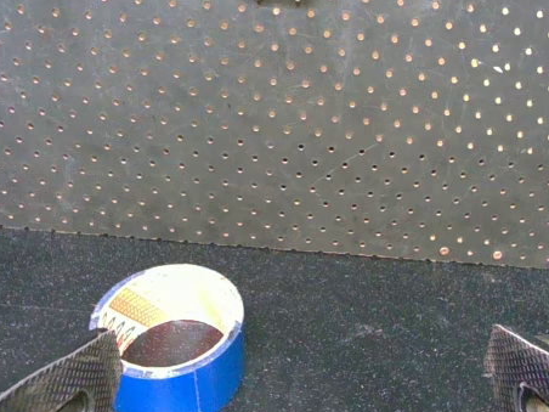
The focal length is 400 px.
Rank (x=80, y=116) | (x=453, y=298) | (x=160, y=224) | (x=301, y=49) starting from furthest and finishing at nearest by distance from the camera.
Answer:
(x=160, y=224), (x=80, y=116), (x=453, y=298), (x=301, y=49)

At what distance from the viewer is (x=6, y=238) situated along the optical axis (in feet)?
1.270

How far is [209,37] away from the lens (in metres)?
0.306

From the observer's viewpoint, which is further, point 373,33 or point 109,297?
point 373,33

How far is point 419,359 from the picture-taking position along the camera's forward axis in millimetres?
272

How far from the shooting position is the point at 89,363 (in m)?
0.086

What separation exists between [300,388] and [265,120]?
203 millimetres

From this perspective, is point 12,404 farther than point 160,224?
No

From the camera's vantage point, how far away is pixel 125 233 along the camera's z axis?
39.3 centimetres

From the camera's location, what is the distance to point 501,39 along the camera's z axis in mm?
282

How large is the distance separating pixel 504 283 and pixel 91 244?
381mm

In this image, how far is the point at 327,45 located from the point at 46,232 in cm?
31.3

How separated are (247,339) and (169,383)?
8.5 cm

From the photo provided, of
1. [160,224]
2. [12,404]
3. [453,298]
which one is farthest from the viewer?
[160,224]

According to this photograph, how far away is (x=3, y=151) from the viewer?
0.371 metres

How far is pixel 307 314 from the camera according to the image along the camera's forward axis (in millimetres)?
308

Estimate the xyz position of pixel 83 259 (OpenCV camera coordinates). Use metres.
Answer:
(-0.168, 0.047, 0.364)

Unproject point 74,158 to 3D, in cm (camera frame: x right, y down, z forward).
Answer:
(-17.6, -4.2, 36.5)

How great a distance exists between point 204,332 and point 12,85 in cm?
25.6

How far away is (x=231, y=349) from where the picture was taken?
0.238 m

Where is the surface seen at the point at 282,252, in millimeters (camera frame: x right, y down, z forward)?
(8, 44, 378)

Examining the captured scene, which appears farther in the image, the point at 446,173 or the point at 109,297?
the point at 446,173

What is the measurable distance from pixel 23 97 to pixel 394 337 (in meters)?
0.356
